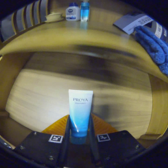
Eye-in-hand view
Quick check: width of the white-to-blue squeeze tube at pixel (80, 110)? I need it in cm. 3.6 centimeters.
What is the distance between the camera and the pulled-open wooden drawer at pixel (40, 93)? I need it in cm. 17.7 centimeters.
